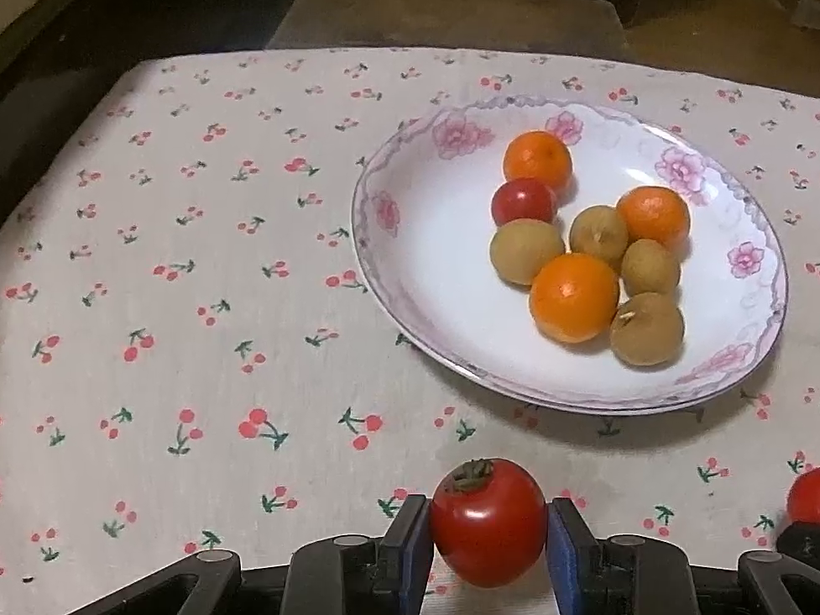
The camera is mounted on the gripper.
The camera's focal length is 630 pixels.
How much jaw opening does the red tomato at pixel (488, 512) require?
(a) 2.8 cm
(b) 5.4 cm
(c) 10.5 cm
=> a
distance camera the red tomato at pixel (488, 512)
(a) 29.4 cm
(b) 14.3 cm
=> b
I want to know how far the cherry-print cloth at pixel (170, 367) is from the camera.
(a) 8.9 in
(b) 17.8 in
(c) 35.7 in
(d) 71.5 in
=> a
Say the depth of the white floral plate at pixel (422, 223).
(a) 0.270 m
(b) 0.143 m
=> a
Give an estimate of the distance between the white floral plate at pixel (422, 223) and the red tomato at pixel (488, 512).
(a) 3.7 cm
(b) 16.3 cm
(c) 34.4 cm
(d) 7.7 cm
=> b
